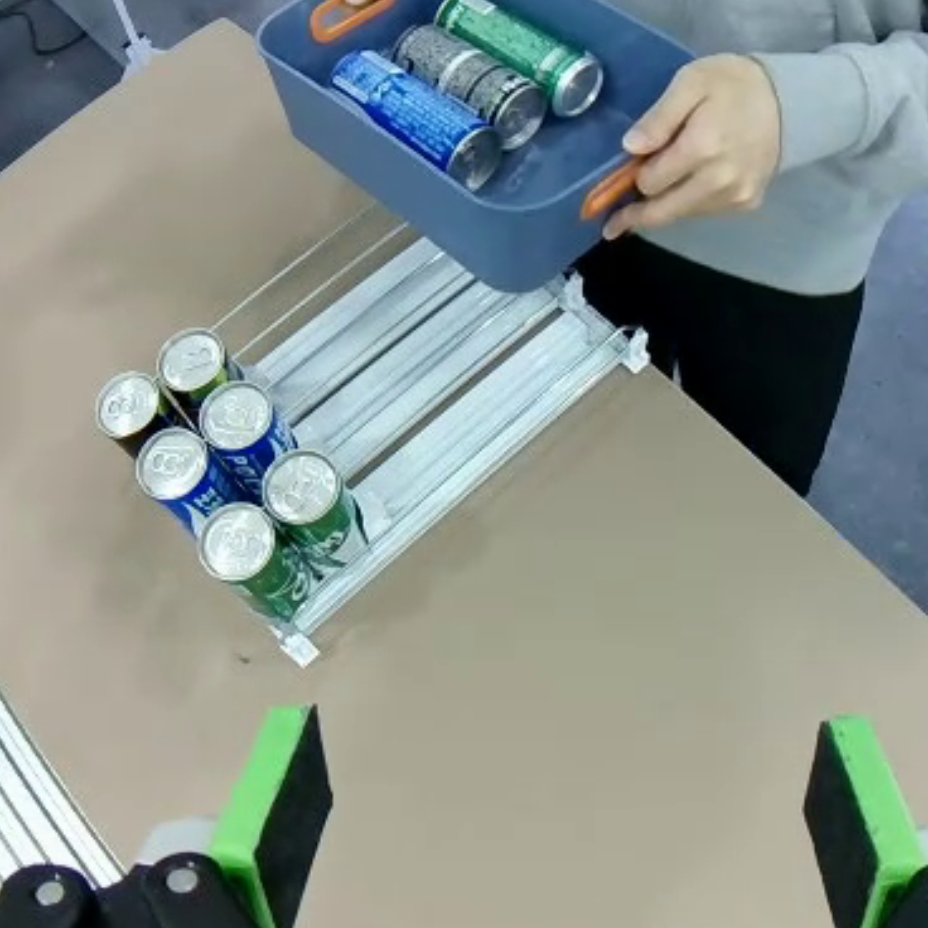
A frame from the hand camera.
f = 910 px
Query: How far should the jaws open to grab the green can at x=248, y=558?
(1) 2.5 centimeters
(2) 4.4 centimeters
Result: 2
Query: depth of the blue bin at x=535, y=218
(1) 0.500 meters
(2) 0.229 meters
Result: 1
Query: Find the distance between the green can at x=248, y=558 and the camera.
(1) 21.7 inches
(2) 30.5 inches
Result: 1
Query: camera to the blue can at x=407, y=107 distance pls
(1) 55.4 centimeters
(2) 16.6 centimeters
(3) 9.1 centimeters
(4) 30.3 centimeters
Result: 1
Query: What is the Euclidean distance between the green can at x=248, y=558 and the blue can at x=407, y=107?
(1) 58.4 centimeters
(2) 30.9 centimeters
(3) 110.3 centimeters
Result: 2
